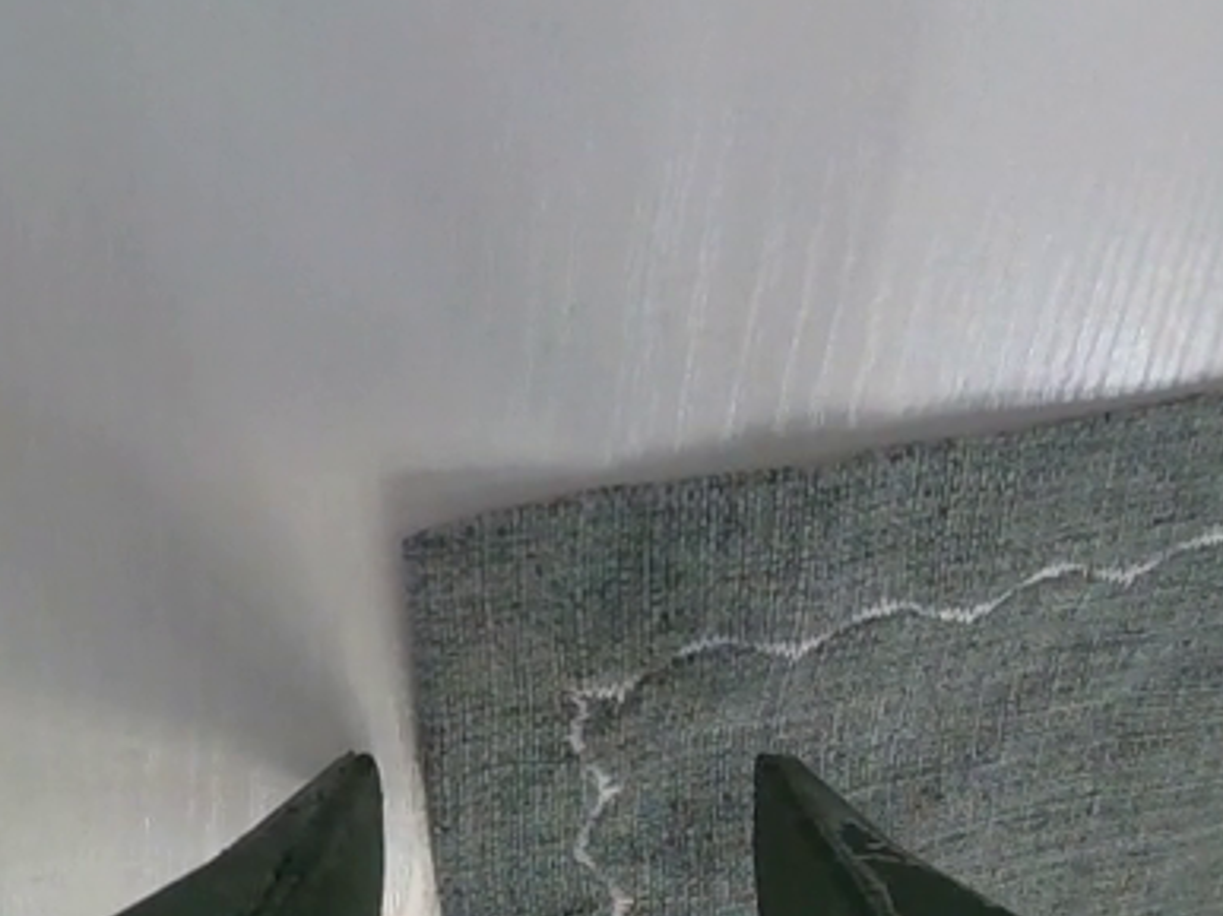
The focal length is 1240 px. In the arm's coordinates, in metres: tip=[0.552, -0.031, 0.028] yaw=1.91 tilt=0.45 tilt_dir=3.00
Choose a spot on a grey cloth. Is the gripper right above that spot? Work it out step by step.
Grey cloth: at (1211, 676)
Spot straight below the gripper: (549, 744)
Gap right in the image ~ 0.097 m
Gap up in the image ~ -0.004 m
Image right, in the arm's axes = (cos(yaw), sin(yaw)) = (cos(1.91), sin(1.91)) = (-0.333, 0.943)
Image up, in the arm's axes = (-sin(yaw), cos(yaw)) = (-0.943, -0.333)
Move = gap right * image right + gap up * image up = 0.097 * (-0.333, 0.943) + (-0.004) * (-0.943, -0.333) = (-0.029, 0.093) m
Goal = tip + move = (0.552, -0.031) + (-0.029, 0.093) = (0.523, 0.062) m
Distance to move = sqrt((-0.029)**2 + 0.093**2) = 0.097 m
Lined up (within 0.02 m)? 0.097 >= 0.02, so no
